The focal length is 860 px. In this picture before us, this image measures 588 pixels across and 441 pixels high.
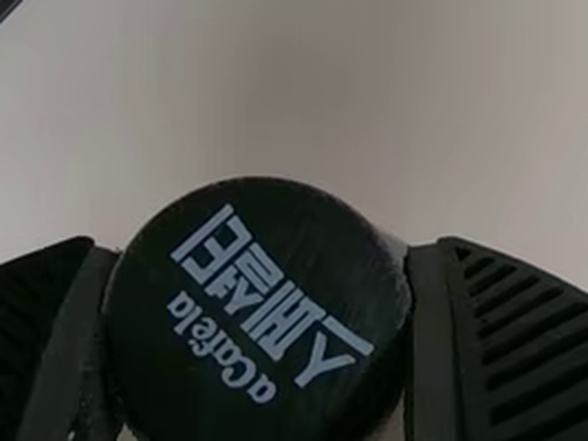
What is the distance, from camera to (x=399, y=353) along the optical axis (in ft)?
0.355

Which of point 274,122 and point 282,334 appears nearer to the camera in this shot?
point 282,334

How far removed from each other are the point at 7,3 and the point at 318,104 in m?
0.130

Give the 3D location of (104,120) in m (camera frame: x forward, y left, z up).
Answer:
(0.310, 0.068, 0.036)

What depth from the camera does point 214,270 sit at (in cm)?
11.1

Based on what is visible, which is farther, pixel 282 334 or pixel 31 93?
pixel 31 93

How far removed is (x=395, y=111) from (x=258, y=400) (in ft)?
0.676

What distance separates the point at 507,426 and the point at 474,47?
238mm

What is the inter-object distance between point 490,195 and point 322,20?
0.091m

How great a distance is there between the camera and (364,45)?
31.0cm

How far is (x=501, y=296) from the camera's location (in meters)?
0.110

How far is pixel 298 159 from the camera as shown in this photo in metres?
0.296

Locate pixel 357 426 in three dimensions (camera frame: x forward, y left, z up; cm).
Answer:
(10.6, -0.8, -2.5)

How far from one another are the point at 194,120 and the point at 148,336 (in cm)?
20.3

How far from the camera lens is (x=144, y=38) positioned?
322 millimetres

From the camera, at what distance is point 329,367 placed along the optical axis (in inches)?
4.17

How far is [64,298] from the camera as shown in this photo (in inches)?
4.37

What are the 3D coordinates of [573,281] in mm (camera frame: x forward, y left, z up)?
(270, -89, -19)

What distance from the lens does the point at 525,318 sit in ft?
0.344

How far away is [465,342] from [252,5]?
0.243m
